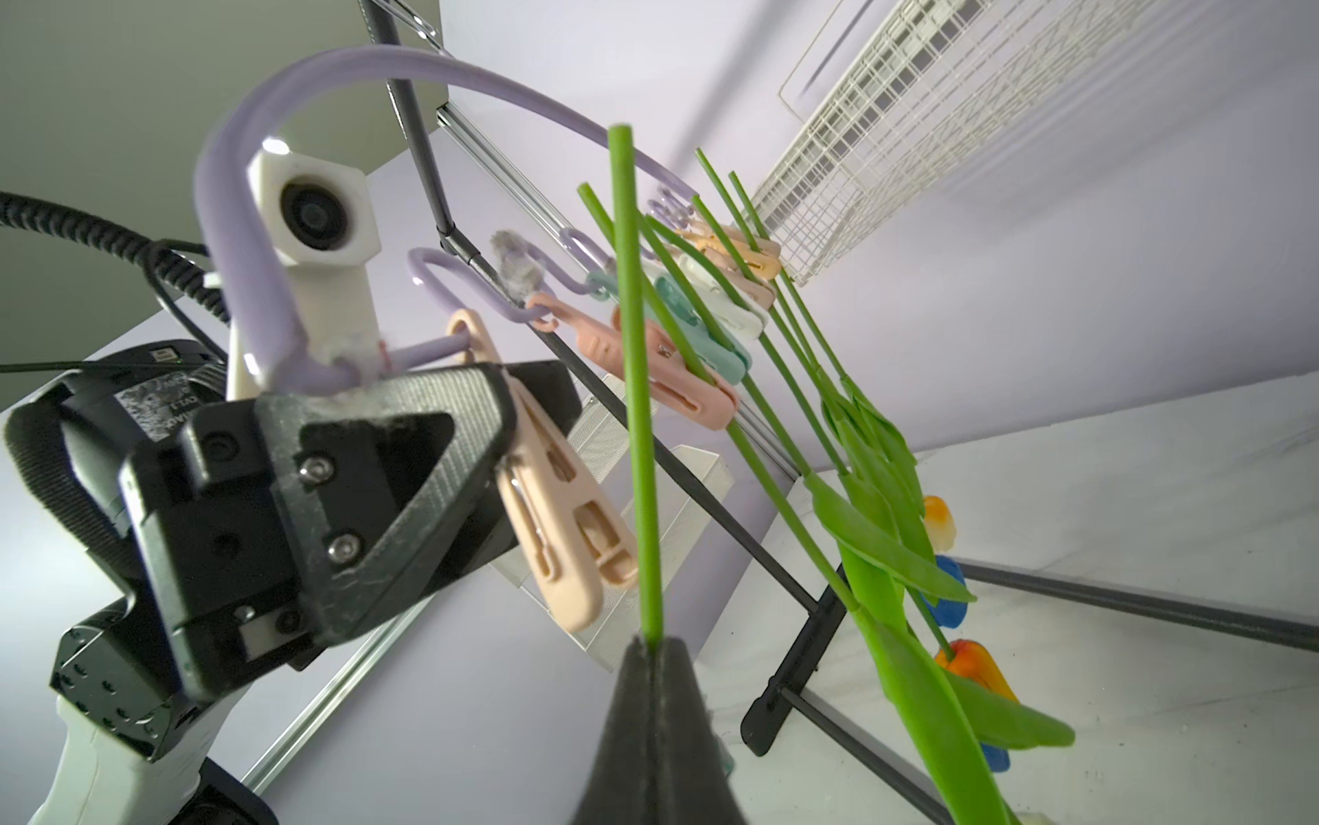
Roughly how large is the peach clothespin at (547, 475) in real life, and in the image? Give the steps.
Physical span ≈ 4.5 cm
Edge pixels: (510, 391), (602, 598)
Apparent span = sqrt((602 - 510)^2 + (598 - 391)^2) = 227 px
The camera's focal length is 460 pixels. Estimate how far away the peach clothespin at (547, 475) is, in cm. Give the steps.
Depth = focal length * physical span / apparent span = 460 * 4.5 / 227 = 9.1 cm
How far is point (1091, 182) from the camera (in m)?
0.38
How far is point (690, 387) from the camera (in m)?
0.16
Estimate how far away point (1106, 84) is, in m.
0.34
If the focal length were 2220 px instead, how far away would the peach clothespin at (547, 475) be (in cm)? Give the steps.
Depth = focal length * physical span / apparent span = 2220 * 4.5 / 227 = 44.0 cm
